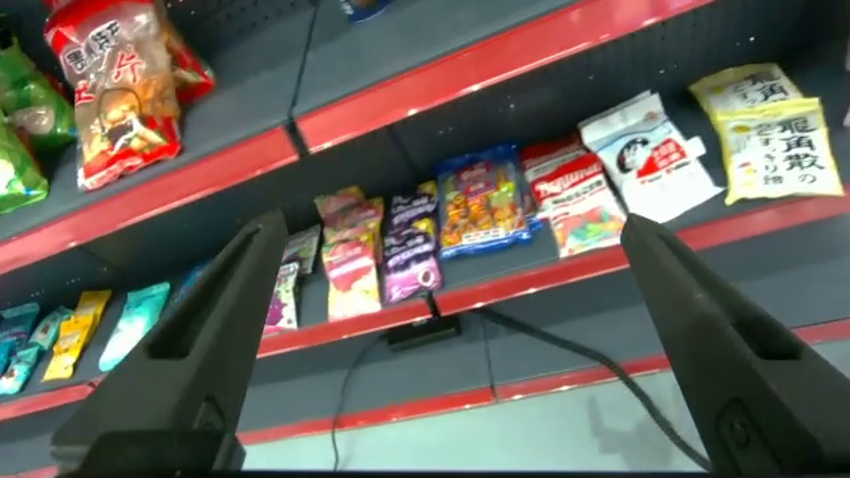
Q: Would a person facing the camera need to reach to their right to get the white snack bag at x=642, y=148?
A: no
Q: Would you be wrong to say the yellow snack bag at x=774, y=138 is in neither the centre nor the left of the picture?
A: no
